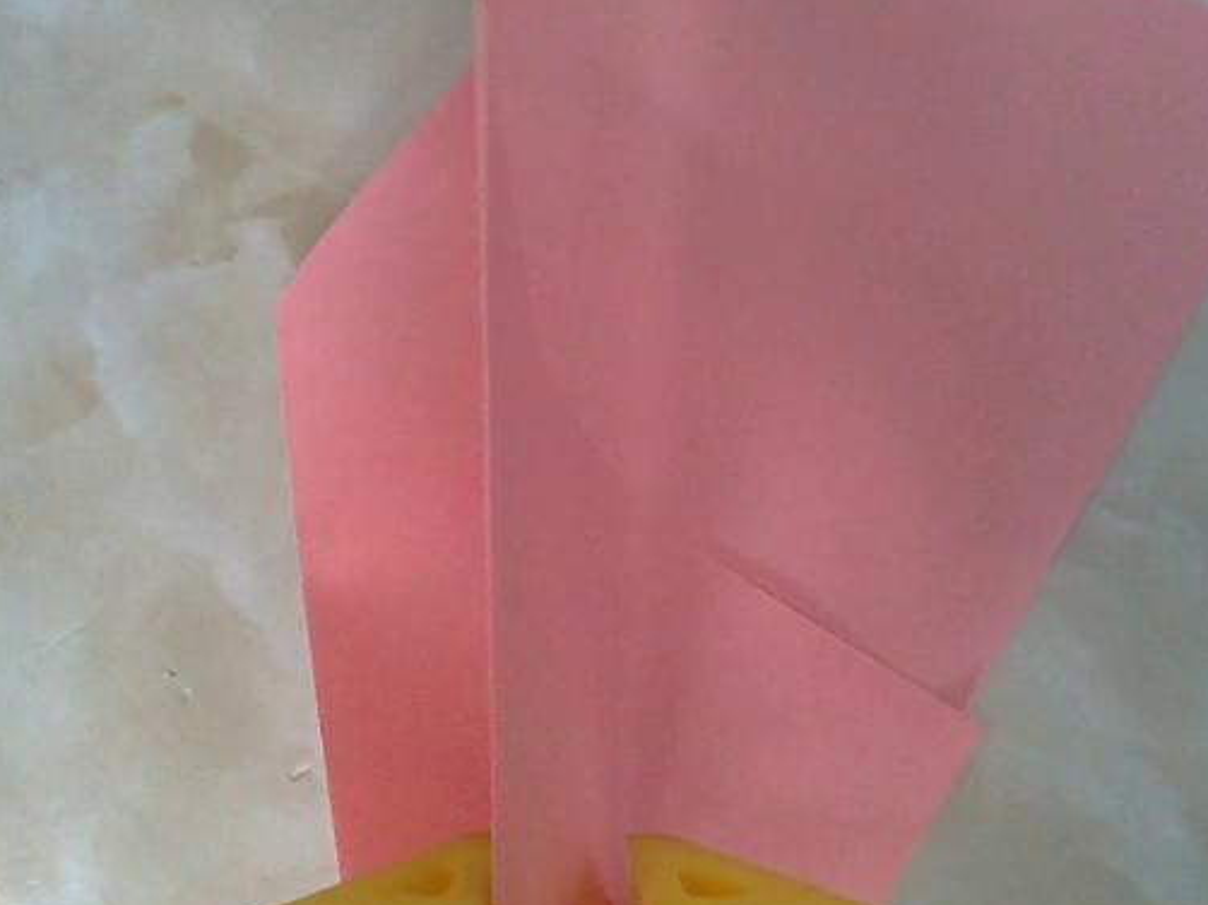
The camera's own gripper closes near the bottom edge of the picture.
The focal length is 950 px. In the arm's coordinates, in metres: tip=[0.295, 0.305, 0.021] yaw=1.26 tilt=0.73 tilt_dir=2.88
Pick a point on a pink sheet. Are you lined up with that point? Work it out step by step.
Pink sheet: pixel (841, 249)
Where the gripper would land if lowered straight down: (572, 883)
Gap right in the image ≈ 0.035 m
Gap up in the image ≈ 0.074 m
Image right, in the arm's axes = (cos(yaw), sin(yaw)) = (cos(1.26), sin(1.26)) = (0.306, 0.952)
Image up, in the arm's axes = (-sin(yaw), cos(yaw)) = (-0.952, 0.306)
Move = gap right · image right + gap up · image up = 0.035 · (0.306, 0.952) + 0.074 · (-0.952, 0.306) = (-0.060, 0.056) m
New position = tip + move = (0.295, 0.305) + (-0.060, 0.056) = (0.235, 0.361) m
Length of the move = √((-0.060)² + 0.056²) = 0.082 m
Lined up (within 0.02 m)? 0.082 ≥ 0.02, so no
